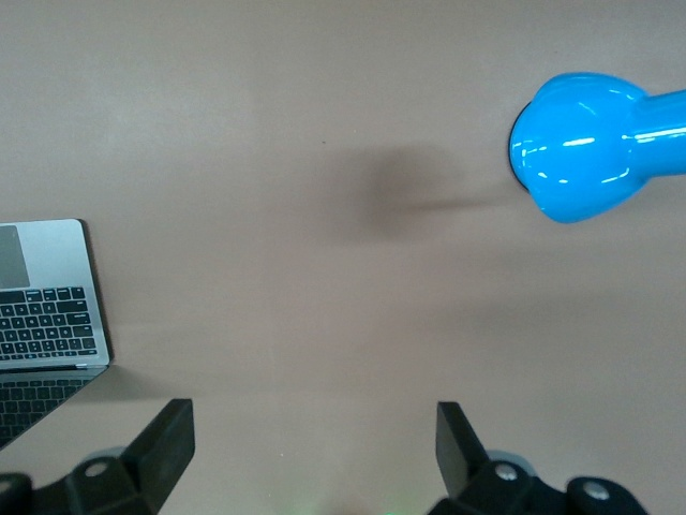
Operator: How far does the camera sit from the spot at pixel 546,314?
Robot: 59.0 cm
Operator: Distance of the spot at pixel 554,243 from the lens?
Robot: 56.7 cm
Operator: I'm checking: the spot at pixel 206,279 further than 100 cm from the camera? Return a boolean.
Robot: false
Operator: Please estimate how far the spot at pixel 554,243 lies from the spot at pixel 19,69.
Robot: 72.2 cm
